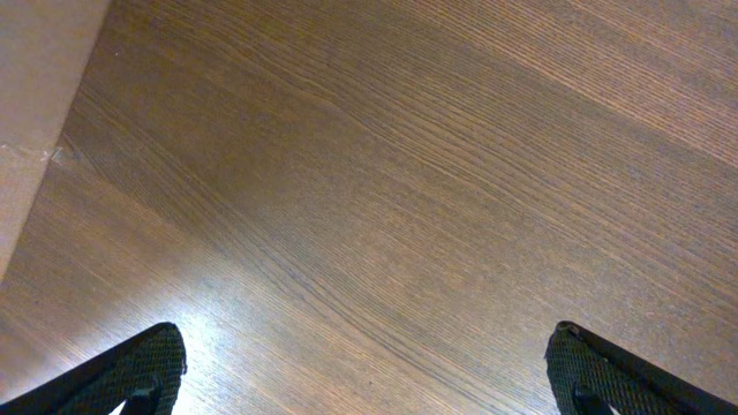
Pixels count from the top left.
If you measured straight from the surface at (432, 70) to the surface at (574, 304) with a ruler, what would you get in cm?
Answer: roughly 23.0 centimetres
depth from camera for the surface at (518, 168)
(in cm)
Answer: roughly 31.3 centimetres
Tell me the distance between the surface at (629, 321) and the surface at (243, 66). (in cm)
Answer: roughly 40.7 centimetres
